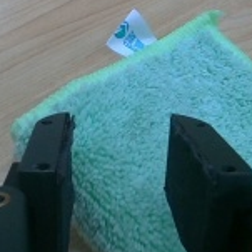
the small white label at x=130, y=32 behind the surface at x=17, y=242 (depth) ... 13 cm
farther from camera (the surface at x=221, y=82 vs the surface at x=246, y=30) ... the surface at x=246, y=30
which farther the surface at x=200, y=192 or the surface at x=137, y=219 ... the surface at x=137, y=219
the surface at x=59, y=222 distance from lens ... 8 cm
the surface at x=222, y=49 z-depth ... 18 cm
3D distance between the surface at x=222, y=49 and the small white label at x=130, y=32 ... 5 cm
